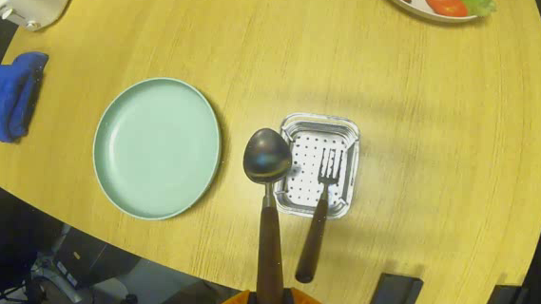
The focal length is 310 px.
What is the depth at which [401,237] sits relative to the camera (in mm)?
337

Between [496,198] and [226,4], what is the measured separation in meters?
0.502

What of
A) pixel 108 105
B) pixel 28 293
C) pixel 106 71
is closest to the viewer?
pixel 108 105

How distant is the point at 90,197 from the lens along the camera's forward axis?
0.442 metres

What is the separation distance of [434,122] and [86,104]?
53.8cm

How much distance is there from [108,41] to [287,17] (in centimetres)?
32.5

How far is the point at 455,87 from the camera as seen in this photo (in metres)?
0.348

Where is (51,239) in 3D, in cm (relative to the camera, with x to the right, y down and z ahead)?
(-107.9, 47.5, 120.2)

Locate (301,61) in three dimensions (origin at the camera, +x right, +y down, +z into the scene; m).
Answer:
(0.042, -0.139, 0.399)

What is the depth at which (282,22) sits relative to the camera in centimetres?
41.5

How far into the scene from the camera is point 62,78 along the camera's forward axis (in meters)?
0.498

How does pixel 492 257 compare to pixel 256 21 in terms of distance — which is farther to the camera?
pixel 256 21

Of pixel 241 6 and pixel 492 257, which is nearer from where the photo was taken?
pixel 492 257

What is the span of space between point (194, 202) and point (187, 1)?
0.380m

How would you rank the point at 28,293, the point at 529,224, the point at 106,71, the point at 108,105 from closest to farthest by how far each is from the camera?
the point at 529,224, the point at 108,105, the point at 106,71, the point at 28,293

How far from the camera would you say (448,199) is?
33.1cm

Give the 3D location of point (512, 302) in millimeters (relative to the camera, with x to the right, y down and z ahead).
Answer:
(335, 226, 277)

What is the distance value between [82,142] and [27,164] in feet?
0.599

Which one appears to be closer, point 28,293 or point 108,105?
point 108,105

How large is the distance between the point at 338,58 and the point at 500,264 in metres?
0.381

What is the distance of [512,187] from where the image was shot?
0.311 meters

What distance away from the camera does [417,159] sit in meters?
0.347

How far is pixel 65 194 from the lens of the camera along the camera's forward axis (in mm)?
458
